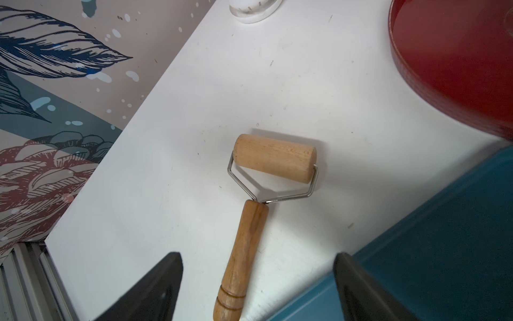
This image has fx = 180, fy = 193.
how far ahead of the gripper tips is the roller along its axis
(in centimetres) Approximately 11 cm
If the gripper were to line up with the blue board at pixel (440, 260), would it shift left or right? Right
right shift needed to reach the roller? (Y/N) Y
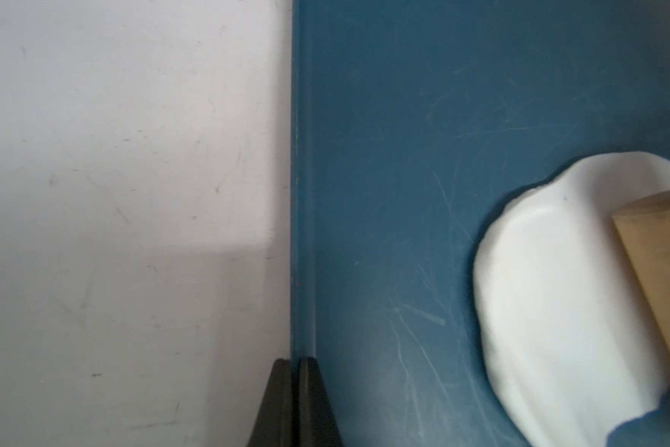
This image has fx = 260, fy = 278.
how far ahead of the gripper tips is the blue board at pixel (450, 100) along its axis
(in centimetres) Approximately 6 cm
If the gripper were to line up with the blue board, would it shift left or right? Right
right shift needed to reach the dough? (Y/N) Y
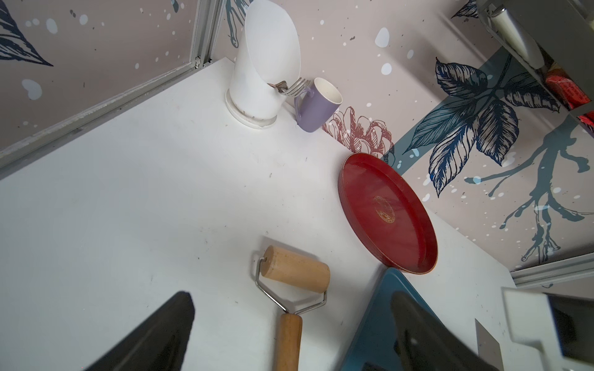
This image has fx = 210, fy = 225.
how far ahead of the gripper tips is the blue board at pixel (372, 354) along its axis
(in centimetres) Approximately 10 cm
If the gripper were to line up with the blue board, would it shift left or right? Right
